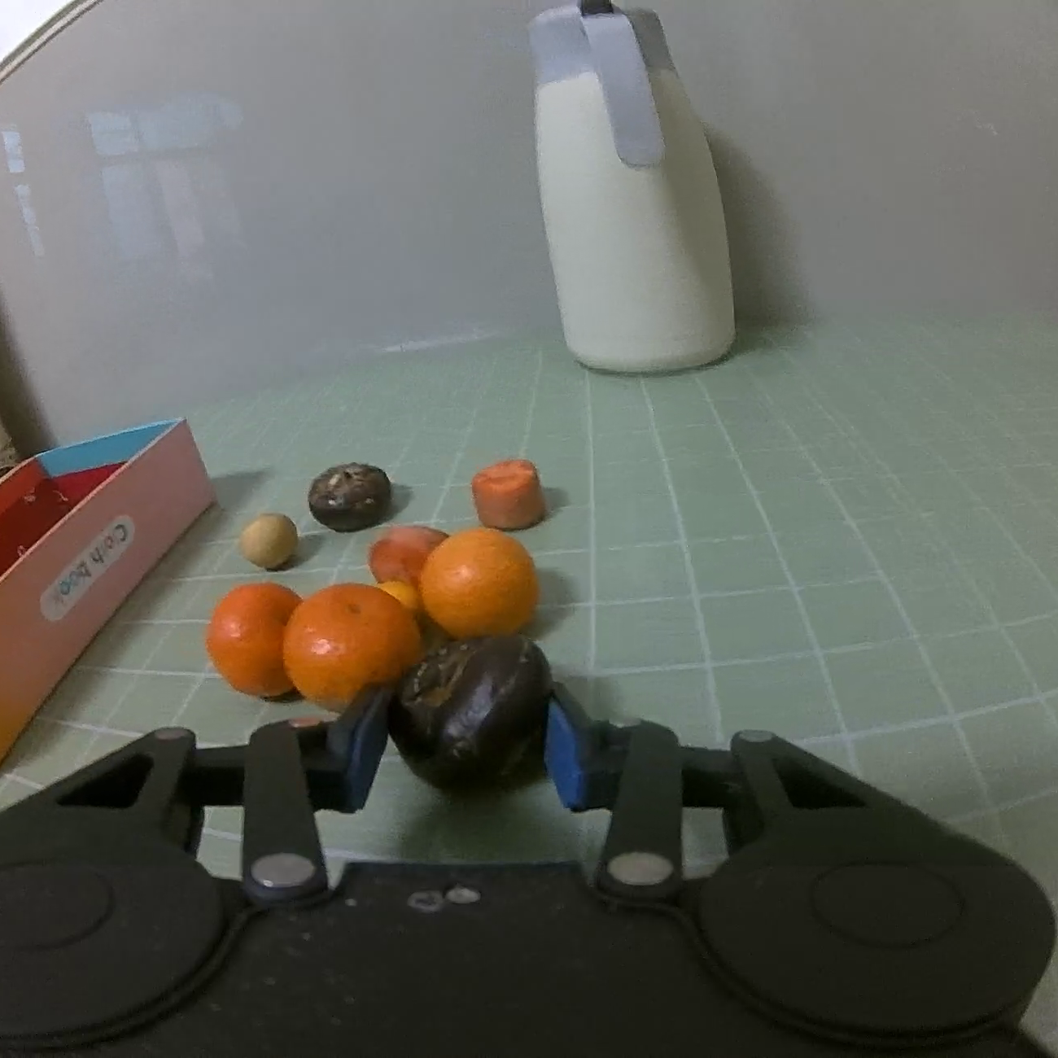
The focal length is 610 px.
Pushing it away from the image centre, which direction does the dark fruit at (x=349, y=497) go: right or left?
Left
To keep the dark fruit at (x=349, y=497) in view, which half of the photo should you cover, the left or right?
Right
